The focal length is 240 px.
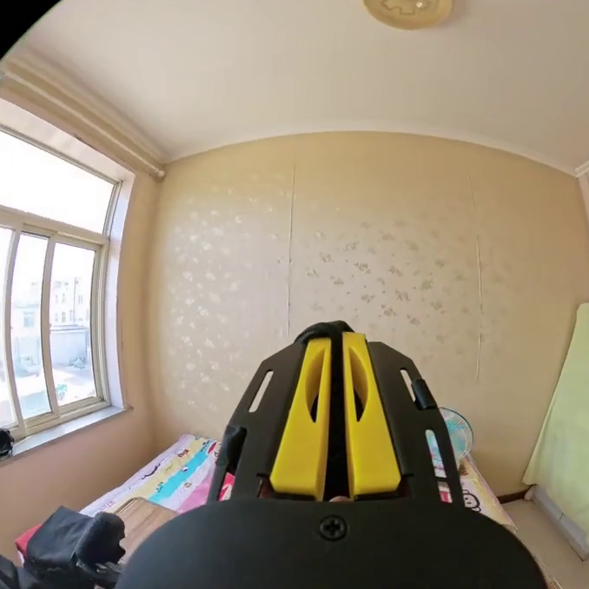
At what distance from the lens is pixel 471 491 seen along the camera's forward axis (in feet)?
2.88

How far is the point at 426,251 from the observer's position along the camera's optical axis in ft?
5.25

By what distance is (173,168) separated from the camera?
222.0cm

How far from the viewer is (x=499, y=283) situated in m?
1.44

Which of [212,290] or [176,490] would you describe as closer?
[176,490]

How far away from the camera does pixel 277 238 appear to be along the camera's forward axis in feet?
6.14

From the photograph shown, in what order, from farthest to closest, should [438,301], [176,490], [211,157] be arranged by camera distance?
[211,157]
[438,301]
[176,490]

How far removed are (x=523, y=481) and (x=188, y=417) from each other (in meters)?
3.17

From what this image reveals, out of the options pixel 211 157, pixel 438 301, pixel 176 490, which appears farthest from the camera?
pixel 211 157

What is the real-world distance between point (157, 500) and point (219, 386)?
1011 millimetres

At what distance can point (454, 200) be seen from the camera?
158.2 centimetres

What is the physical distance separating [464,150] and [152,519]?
11.128 ft

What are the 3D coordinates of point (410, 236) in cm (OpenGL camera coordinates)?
(82.3, 44.8, -164.0)

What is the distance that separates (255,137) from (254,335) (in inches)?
67.85

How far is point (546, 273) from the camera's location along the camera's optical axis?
1.32 meters

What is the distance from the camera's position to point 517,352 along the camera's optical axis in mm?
1332

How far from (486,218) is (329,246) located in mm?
1271

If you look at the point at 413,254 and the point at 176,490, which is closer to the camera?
the point at 176,490

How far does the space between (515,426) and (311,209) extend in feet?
7.97

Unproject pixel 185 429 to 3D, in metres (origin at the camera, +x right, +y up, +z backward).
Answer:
(-1.065, -1.191, -1.940)

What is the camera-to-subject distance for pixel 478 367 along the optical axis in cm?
140.7

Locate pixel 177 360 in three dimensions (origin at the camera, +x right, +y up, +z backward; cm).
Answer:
(-105.2, -53.5, -200.1)
